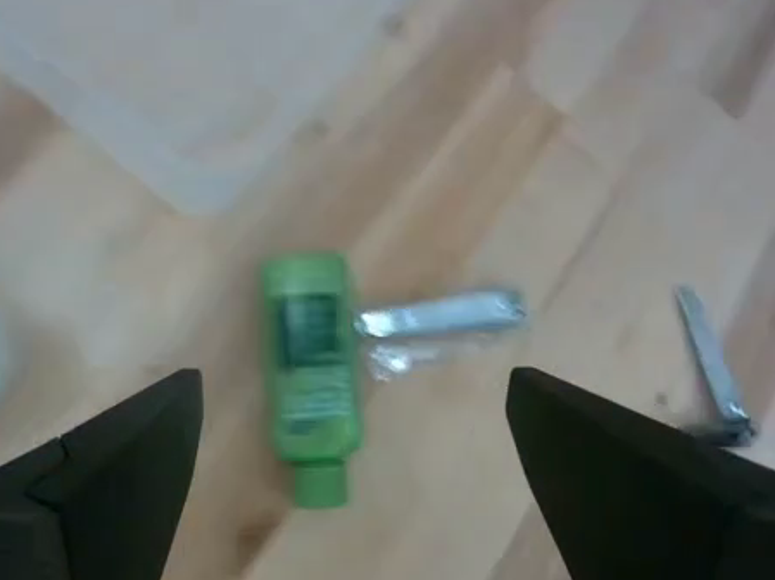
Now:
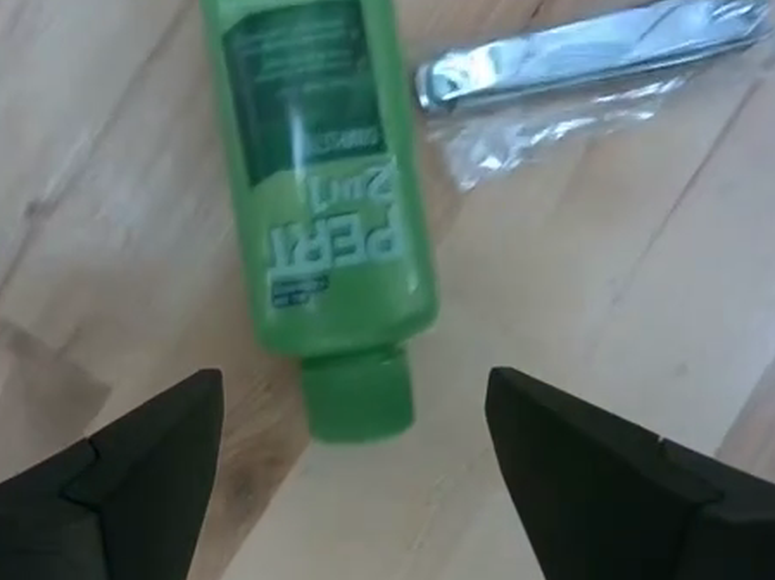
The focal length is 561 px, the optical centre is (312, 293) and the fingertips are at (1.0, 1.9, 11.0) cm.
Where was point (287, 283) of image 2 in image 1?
[296, 422]
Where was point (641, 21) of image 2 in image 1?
[467, 306]
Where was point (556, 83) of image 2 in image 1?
[426, 331]
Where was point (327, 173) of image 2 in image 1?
[317, 372]
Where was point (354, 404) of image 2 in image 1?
[320, 487]
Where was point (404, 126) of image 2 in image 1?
[351, 349]
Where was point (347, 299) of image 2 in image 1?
[322, 432]
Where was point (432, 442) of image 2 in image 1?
[361, 518]
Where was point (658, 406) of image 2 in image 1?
[477, 512]
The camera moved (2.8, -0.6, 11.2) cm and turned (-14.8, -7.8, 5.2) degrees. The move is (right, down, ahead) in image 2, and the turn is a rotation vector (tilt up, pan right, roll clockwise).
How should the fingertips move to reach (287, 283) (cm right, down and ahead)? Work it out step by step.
Same point in image 1: (296, 422)
Lens distortion: small
With the camera's turn undone = (296, 422) rotated by (14.8, 7.8, -5.2) degrees = (377, 273)
Shift in x = 377 − 287 = 90 px
Pixels from centre = 377 − 312 = 65 px
Depth = (focal length × move right − pixels from centre × move ahead) / shift = (561 × 2.8 − 65 × 11.2) / 90 = (1570.8 − 728) / 90 = 842.8 / 90 = 9.4 cm
Right of the camera = (x − centre x) × depth / focal length = (287 − 312) × 9.4 / 561 = -0.4 cm
Down from the camera = (y − centre y) × depth / focal length = (283 − 293) × 9.4 / 561 = -0.2 cm
Offset = (right, down, depth) − fingertips = (-0.4, -0.2, 9.4) − (1.0, 1.9, 11.0) = (-1.4, -2.1, -1.6) cm
Between the fingers? no
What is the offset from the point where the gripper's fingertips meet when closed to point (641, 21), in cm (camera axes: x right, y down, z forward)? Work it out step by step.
Same point in image 1: (467, 306)
Lens distortion: small
With the camera's turn undone = (467, 306) rotated by (14.8, 7.8, -5.2) degrees = (554, 136)
Shift in y = 136 − 21 = 115 px
Pixels from centre = 136 − 293 = -157 px
Depth = (focal length × move down − pixels from centre × move ahead) / shift = (561 × (-0.6) − (-157) × 11.2) / 115 = (-336.6 − (-1758.4)) / 115 = 1421.8 / 115 = 12.4 cm
Right of the camera = (x − centre x) × depth / focal length = (641 − 312) × 12.4 / 561 = 7.3 cm
Down from the camera = (y − centre y) × depth / focal length = (21 − 293) × 12.4 / 561 = -6.0 cm
Offset = (right, down, depth) − fingertips = (7.3, -6.0, 12.4) − (1.0, 1.9, 11.0) = (6.3, -7.9, 1.4) cm
Between the fingers? no
